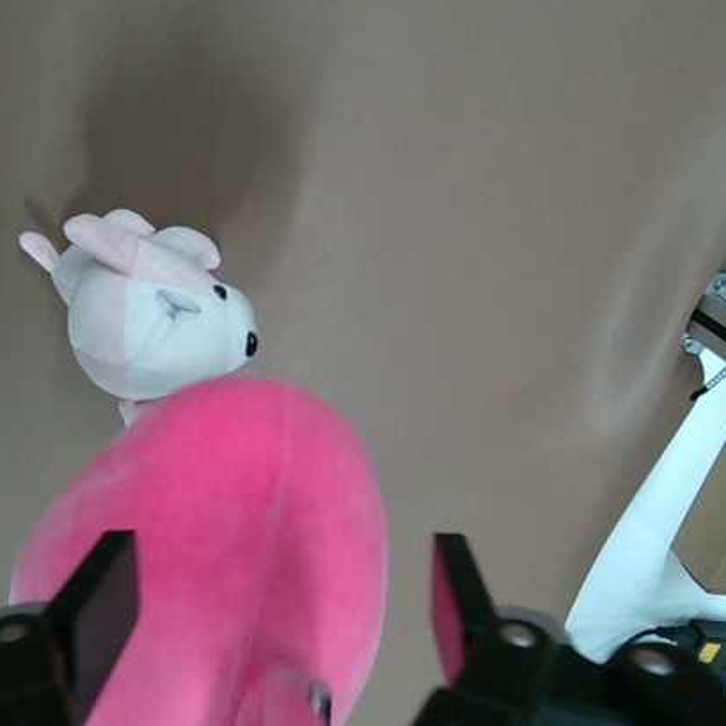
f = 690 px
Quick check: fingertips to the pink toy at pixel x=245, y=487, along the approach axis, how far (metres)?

0.017 m

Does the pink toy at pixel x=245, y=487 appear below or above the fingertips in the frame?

Above

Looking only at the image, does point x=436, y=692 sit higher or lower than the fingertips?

Lower

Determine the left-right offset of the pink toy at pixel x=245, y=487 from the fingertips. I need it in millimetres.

Left 11 mm

